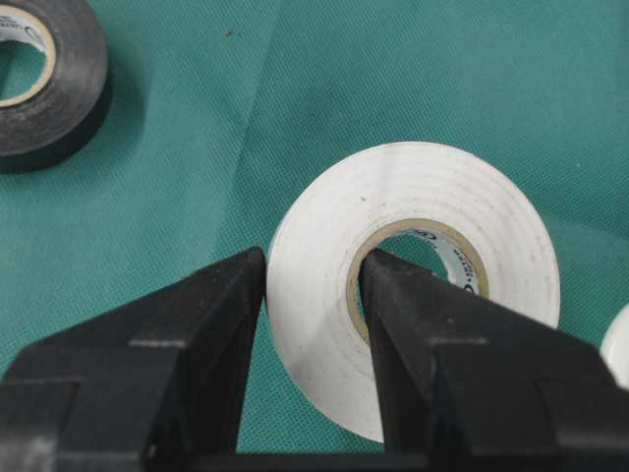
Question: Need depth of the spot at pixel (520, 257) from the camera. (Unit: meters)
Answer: Its depth is about 0.157 m.

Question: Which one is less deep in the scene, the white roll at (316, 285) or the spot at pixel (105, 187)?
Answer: The white roll at (316, 285) is nearer the lens.

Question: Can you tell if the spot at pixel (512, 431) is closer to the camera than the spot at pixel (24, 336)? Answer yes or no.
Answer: Yes

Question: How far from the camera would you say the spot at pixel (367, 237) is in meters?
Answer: It's about 0.151 m away.

